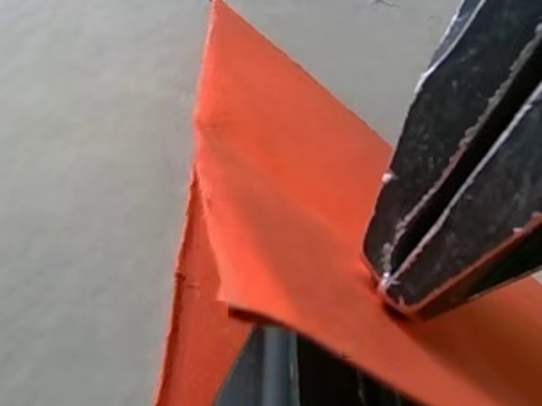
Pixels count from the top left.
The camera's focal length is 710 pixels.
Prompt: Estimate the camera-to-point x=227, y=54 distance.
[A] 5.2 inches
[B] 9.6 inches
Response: A

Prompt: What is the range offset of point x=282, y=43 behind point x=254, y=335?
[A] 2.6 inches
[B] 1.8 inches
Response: A

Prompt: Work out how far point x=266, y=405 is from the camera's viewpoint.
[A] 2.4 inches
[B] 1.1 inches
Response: A

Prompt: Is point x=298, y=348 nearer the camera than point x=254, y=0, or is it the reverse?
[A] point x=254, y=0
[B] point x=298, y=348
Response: B

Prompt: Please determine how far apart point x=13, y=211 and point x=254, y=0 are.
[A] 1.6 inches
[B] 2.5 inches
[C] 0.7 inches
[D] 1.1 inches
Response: B

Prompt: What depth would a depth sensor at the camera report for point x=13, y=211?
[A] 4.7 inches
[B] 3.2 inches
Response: A

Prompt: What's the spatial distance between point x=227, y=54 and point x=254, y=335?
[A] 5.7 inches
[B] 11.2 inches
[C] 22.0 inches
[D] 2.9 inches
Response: D

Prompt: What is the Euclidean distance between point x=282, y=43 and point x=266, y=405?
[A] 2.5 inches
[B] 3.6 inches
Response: B

